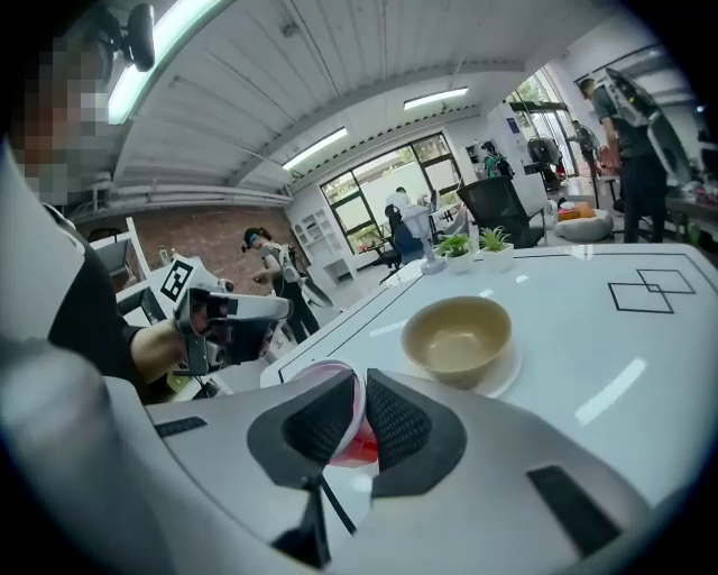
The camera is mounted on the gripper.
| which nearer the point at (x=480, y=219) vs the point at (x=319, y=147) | The point at (x=480, y=219). |
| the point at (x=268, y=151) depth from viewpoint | 205 cm. |
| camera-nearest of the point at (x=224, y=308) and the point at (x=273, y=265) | The point at (x=224, y=308). |
